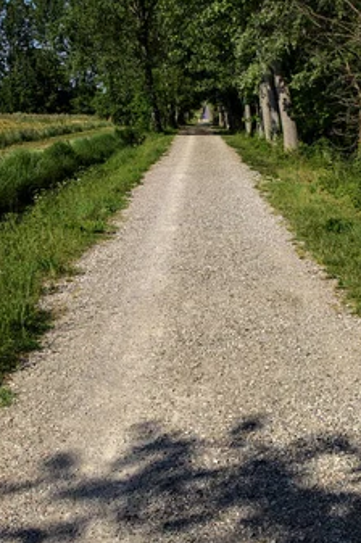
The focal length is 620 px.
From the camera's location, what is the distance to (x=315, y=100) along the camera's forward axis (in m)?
21.8

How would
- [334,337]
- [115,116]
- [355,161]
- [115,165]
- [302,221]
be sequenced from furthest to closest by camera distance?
[115,116]
[115,165]
[355,161]
[302,221]
[334,337]

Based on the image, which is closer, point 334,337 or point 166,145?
point 334,337

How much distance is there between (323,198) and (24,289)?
25.7 ft

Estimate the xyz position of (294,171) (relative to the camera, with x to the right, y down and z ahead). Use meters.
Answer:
(3.44, -3.01, 18.85)

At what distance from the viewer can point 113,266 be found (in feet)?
31.3

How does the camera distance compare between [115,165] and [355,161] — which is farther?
[115,165]

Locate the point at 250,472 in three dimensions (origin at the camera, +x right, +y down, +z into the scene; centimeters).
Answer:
(47, 135, 411)

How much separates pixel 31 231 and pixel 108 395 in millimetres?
6725

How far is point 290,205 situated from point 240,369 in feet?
26.8

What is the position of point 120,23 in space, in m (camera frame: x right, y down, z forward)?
(-3.70, -15.23, 38.78)

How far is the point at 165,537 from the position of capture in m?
3.54

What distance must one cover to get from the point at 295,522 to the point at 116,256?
273 inches

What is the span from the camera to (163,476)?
4.13 metres

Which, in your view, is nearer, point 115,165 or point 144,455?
point 144,455

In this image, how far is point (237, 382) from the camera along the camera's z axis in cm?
544

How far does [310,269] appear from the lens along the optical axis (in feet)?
28.8

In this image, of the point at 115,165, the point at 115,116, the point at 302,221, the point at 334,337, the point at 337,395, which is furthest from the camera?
the point at 115,116

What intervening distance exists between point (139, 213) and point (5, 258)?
4749 millimetres

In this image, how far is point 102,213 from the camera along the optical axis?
13.2m

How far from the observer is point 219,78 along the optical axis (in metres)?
33.9

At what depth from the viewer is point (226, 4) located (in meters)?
19.3

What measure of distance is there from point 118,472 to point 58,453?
551 millimetres
